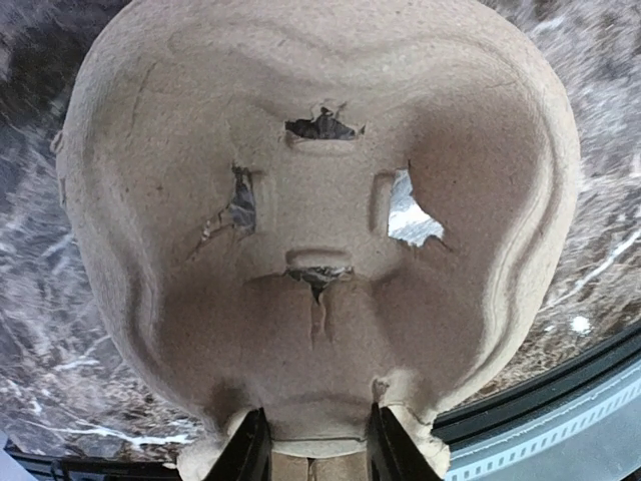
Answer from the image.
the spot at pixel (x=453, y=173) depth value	3.1 inches
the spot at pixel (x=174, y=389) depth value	3.1 inches
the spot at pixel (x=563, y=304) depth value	6.3 inches
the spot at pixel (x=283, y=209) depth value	4.1 inches
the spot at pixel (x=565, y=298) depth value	6.2 inches
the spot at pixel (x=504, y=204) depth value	2.6 inches
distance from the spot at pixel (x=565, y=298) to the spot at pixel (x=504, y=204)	5.7 inches
